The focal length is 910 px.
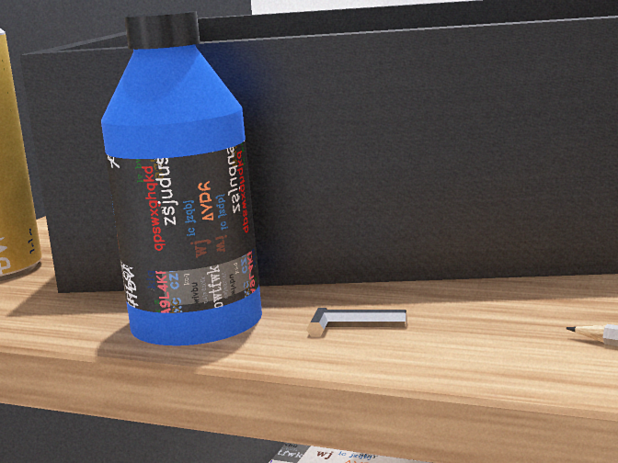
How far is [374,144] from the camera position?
0.43m

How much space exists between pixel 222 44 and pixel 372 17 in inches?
11.52

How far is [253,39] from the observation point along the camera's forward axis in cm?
42.3

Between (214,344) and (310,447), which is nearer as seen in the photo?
(214,344)

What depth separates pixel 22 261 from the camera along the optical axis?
19.77 inches

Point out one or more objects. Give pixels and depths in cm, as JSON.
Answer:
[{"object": "hex key", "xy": [355, 319], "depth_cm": 39.3}, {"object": "bottle", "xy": [180, 189], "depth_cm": 37.3}]

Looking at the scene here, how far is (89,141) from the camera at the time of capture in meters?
0.44

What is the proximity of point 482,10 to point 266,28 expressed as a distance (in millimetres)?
165

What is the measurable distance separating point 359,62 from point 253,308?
12.2 centimetres

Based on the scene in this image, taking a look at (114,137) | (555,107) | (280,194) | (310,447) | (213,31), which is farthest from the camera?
(310,447)

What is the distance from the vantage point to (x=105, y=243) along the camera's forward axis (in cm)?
45.8

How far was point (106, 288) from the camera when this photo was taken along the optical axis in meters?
0.47

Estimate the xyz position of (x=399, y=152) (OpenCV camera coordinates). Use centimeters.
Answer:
(4.3, -3.7, 42.7)

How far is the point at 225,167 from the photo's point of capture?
0.38 metres

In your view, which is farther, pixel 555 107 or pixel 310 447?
pixel 310 447

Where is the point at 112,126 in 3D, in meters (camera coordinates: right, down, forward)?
(-0.080, -0.043, 0.375)

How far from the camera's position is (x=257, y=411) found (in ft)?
1.18

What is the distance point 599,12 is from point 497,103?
0.30 metres
